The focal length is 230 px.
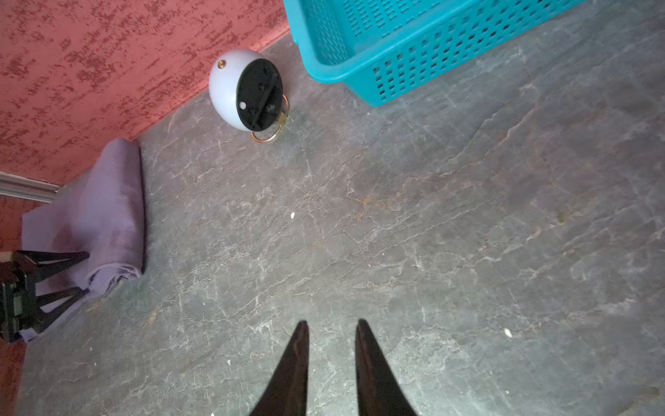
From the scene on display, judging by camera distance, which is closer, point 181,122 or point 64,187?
point 181,122

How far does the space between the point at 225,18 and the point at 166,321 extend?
0.439m

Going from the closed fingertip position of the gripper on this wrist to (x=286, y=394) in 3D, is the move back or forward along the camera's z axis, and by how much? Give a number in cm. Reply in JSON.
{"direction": "back", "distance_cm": 3.4}

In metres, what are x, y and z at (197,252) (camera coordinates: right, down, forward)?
(-0.195, 0.067, 0.348)

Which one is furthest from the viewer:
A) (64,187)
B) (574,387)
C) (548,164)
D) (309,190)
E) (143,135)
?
(64,187)

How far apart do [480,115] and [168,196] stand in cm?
47.1

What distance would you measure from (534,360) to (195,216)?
42.3cm

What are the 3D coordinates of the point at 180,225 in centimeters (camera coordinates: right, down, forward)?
(-23.8, 3.3, 37.6)

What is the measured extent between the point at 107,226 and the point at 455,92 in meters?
0.576

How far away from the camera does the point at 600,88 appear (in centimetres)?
20.0

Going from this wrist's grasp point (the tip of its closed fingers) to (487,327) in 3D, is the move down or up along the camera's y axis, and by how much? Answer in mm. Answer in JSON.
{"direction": "down", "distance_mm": 45}

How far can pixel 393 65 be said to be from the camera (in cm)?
21.0

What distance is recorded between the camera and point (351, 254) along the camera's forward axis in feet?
0.834

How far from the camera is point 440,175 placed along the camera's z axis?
236mm

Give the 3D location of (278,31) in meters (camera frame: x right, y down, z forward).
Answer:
(-0.085, -0.273, 0.397)

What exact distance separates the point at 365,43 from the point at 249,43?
224 mm

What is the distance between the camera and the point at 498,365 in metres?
0.186

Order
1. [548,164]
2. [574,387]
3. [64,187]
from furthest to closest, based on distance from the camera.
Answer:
[64,187] > [548,164] > [574,387]

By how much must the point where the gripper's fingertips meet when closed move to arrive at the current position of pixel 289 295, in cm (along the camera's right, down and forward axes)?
(-4.6, 4.9, 17.7)

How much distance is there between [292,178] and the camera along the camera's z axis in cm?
30.9

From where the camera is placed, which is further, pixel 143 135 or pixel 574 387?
pixel 143 135

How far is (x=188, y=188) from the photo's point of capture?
39.0 centimetres

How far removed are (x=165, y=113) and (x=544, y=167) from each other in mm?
614

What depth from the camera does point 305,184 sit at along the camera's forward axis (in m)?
0.298

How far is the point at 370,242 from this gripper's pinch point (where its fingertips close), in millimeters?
160

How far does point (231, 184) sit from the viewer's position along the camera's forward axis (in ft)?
1.153

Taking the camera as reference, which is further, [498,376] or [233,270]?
[233,270]
